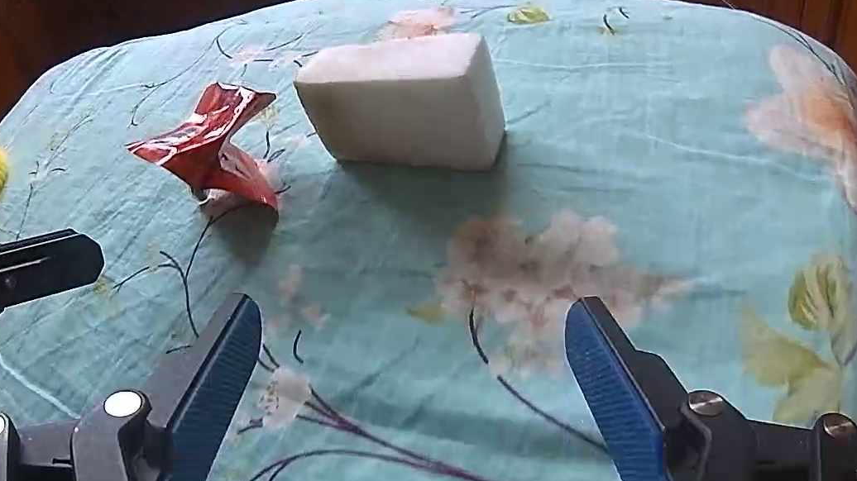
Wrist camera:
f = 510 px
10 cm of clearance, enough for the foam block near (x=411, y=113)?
yes
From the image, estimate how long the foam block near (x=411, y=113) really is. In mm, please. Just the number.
77
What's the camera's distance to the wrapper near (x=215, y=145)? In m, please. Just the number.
0.201
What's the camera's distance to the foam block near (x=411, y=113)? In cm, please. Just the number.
18.8
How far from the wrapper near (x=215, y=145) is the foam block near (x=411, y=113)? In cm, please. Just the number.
8.3
